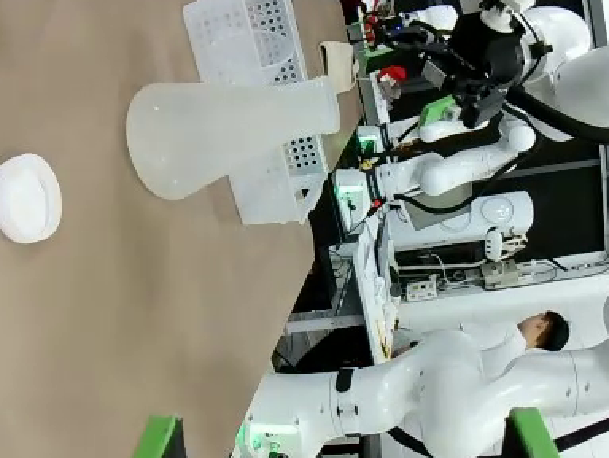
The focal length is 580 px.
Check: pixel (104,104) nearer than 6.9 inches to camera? nope
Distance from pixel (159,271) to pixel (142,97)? roughly 5.8 inches
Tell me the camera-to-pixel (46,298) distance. roughly 13.0 inches
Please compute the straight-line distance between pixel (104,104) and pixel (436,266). roughly 196.4 inches
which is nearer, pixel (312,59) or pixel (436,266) pixel (312,59)
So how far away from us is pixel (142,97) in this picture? roughly 18.1 inches
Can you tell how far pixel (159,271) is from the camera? roughly 18.9 inches
